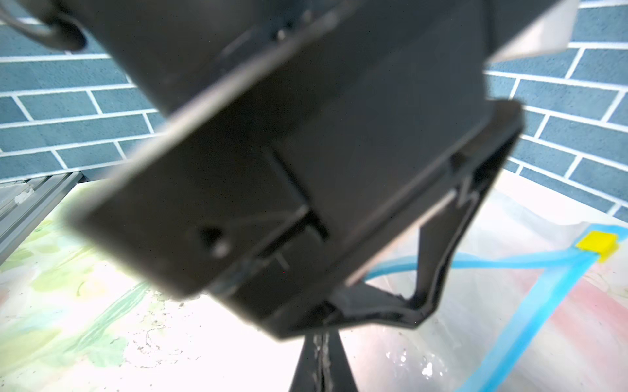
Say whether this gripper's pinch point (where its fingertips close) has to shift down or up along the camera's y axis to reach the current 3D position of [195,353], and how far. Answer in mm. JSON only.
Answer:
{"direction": "down", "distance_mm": 58}

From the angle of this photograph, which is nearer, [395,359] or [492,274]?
[395,359]

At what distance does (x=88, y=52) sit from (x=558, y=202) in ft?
2.423

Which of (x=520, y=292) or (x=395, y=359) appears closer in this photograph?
(x=395, y=359)

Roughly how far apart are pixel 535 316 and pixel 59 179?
68.6 cm

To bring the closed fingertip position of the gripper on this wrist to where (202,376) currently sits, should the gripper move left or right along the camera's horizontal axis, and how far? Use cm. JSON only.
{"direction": "left", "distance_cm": 8.4}

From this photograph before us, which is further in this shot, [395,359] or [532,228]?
[532,228]

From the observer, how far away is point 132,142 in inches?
16.74

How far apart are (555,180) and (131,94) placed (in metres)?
0.732

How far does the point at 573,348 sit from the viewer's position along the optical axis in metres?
0.170

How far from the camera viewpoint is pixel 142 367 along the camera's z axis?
6.51 inches

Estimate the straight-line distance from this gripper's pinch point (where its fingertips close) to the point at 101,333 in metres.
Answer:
0.210

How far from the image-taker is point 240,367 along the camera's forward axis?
16.4 cm

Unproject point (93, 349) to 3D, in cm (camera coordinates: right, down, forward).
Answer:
(-18.1, 10.7, 17.6)

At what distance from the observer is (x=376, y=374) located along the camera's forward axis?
158 mm

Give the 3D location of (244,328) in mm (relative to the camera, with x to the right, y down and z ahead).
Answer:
(-63, 97, 186)

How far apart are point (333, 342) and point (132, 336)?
0.656 ft

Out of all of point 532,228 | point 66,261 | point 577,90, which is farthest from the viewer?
point 577,90

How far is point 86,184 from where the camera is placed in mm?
385

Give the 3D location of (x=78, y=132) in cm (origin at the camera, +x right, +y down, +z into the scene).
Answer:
(-42.3, -12.1, 38.7)

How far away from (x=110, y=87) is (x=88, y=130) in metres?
0.086

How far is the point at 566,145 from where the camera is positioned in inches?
13.36

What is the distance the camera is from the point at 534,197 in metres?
0.326

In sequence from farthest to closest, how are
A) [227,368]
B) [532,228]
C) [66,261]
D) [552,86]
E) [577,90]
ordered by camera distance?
[552,86] > [577,90] > [532,228] > [66,261] > [227,368]

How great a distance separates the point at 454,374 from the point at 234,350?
0.164 metres

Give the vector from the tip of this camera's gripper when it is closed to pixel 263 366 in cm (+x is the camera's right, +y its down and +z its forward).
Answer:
(-4.1, 6.2, 7.0)

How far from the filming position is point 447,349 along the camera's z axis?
17.1 cm
